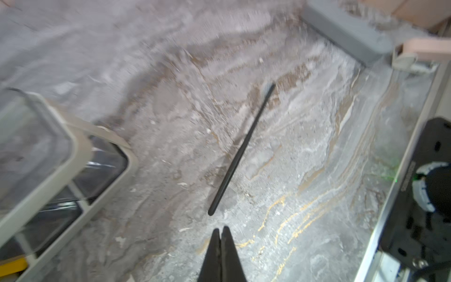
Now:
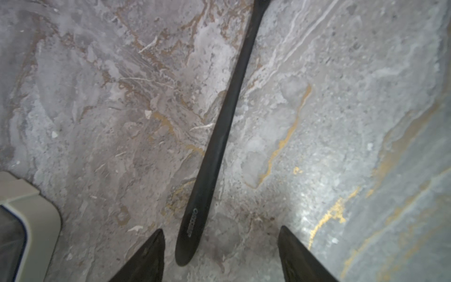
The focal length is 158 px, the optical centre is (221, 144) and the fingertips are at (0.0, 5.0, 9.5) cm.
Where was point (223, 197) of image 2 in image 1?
[233, 180]
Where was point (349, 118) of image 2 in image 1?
[293, 162]
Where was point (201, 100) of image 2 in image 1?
[235, 134]
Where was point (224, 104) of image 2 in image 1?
[245, 139]
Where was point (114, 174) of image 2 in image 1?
[180, 152]
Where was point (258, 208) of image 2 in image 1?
[248, 189]
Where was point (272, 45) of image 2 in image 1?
[270, 124]
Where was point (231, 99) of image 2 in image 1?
[248, 138]
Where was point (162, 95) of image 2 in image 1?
[218, 125]
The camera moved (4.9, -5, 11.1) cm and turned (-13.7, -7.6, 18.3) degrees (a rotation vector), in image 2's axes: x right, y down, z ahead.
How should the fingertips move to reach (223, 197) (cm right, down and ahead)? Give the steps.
In image 1: (233, 180)
Lens distortion: small
Corrected for the turn = (233, 180) rotated by (13.7, 7.6, -18.3) degrees = (258, 134)
Shift in y = 134 - 197 = -63 px
Pixels from centre = 134 - 144 = -10 px
Depth = (focal length * move down - pixels from centre * move ahead) / shift = (158 * (-5) - (-10) * 11.1) / (-63) = (-790 - (-111)) / (-63) = -679 / (-63) = 10.8 cm
Right of the camera ~ 0.1 cm
Down from the camera ~ 3.4 cm
From the fingertips = (right, down, depth) - fingertips = (0.1, 3.4, 10.8) - (0.0, 5.0, 9.5) = (0.1, -1.6, 1.3) cm
Between the fingers? no
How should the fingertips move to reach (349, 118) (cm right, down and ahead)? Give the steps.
In image 1: (293, 162)
Lens distortion: small, but non-square pixels can throw off triangulation
Estimated depth ~ 9.1 cm
Right of the camera = (x - centre x) * depth / focal length = (349 - 221) * 9.1 / 158 = 7.4 cm
Down from the camera = (y - centre y) * depth / focal length = (118 - 144) * 9.1 / 158 = -1.5 cm
From the fingertips = (right, down, depth) - fingertips = (7.4, -1.5, 9.1) - (0.0, 5.0, 9.5) = (7.4, -6.5, -0.4) cm
Between the fingers? no
